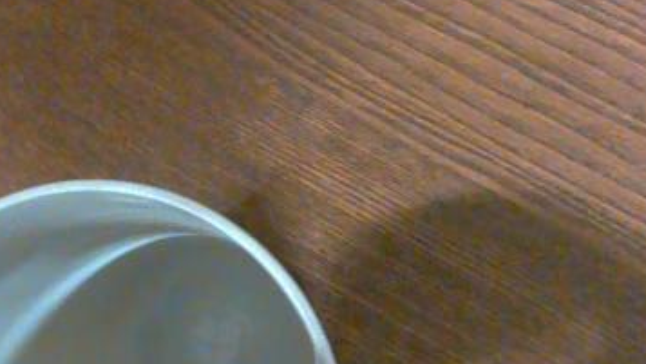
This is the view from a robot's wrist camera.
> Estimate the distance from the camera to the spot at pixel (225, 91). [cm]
17
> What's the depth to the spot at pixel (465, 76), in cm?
17
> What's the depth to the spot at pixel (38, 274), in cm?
12
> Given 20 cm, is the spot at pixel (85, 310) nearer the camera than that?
Yes
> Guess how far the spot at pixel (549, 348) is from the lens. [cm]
16
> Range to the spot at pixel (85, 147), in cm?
17
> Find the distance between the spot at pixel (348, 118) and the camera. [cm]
17
